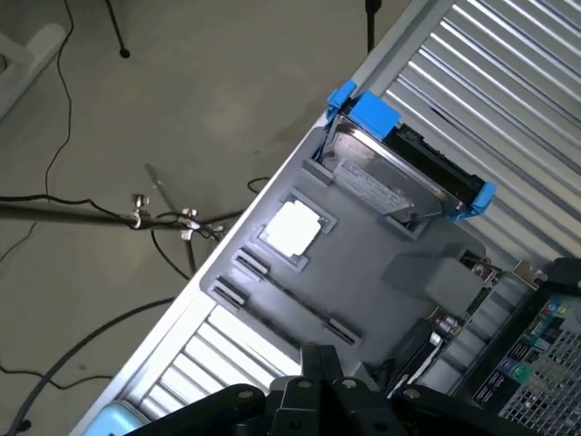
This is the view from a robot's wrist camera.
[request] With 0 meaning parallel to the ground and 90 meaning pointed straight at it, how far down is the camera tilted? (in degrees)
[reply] 84
